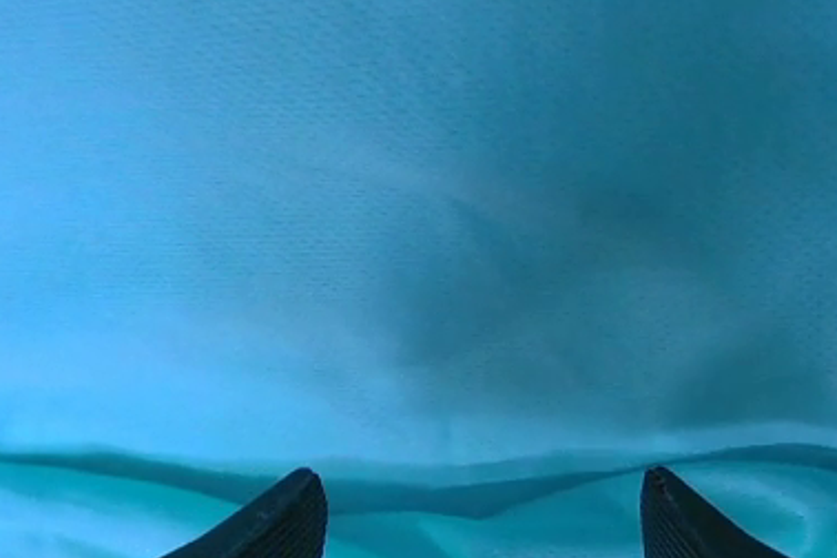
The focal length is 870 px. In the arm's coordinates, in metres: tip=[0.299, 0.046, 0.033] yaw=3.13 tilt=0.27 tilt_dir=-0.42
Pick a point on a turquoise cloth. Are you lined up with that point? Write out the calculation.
Turquoise cloth: pixel (486, 176)
Going straight down, the gripper lands at: (506, 401)
Error right in the picture: about -0.003 m
Error up in the picture: about 0.048 m
Picture right, in the arm's axes = (cos(yaw), sin(yaw)) = (cos(3.13), sin(3.13)) = (-1.000, 0.012)
Picture up, in the arm's axes = (-sin(yaw), cos(yaw)) = (-0.012, -1.000)
Move = error right * picture right + error up * picture up = -0.003 * (-1.000, 0.012) + 0.048 * (-0.012, -1.000) = (0.002, -0.048) m
Goal = tip + move = (0.299, 0.046) + (0.002, -0.048) = (0.301, -0.002) m
Distance to move = sqrt(0.002^2 + (-0.048)^2) = 0.048 m
Lined up (within 0.02 m)? 0.048 >= 0.02, so no
